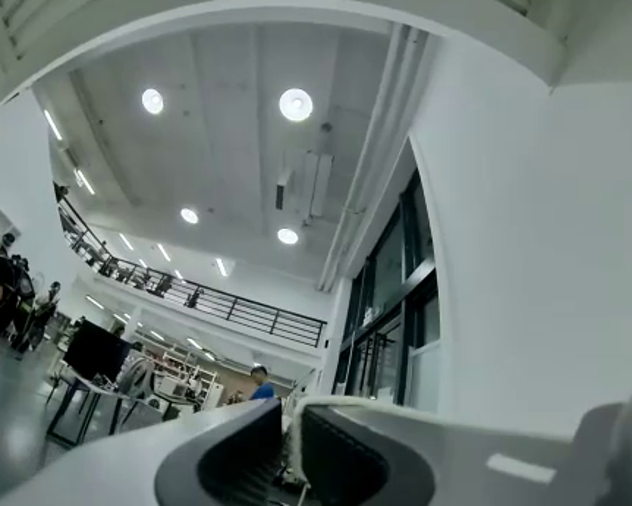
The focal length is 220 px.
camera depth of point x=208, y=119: 4.93 m
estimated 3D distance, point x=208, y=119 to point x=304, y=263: 5.20 m
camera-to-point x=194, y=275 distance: 8.21 m
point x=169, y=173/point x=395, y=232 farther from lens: point x=169, y=173
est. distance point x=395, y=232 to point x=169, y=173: 6.88 m
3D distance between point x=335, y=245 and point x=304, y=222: 1.16 m
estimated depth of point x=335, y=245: 5.81 m
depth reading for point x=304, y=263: 7.74 m
